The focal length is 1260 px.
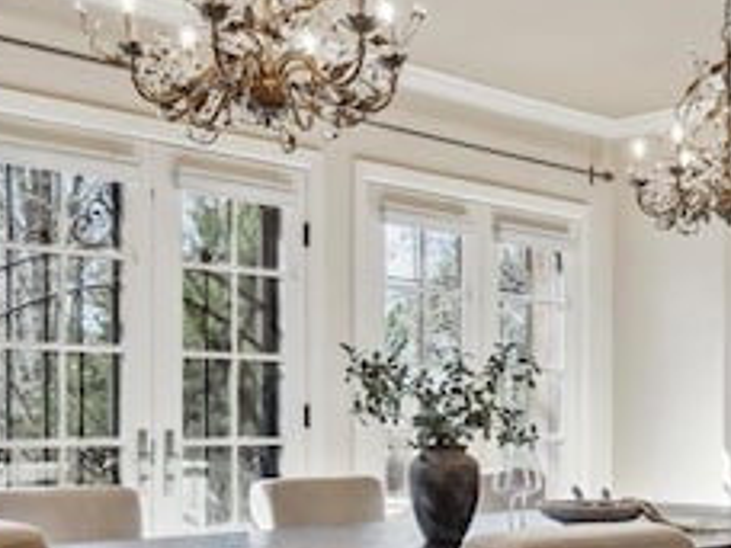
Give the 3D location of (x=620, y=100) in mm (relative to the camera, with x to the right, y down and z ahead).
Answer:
(1270, -845, 6428)

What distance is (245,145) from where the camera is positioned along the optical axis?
5214mm

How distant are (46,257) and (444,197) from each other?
2.12 m

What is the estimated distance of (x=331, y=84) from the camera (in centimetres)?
295

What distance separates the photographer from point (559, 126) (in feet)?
21.6

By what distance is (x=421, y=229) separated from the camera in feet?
19.5

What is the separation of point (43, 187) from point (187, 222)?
2.05 ft

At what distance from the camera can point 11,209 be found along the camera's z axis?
4536 mm

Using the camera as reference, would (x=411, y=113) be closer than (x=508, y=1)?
No

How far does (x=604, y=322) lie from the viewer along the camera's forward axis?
671 centimetres

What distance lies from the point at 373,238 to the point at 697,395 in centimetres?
196

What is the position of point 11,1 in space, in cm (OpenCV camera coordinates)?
(-124, -94, 456)

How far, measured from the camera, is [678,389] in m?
6.48

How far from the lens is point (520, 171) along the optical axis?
6421mm

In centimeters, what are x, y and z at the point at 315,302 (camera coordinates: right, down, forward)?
(-21, 13, 540)

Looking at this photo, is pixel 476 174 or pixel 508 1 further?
pixel 476 174

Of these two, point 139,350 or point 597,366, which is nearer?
point 139,350

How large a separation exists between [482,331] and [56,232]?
2.33 meters

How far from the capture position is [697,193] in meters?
4.29

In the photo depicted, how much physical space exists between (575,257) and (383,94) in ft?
12.6

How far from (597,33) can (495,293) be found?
142cm
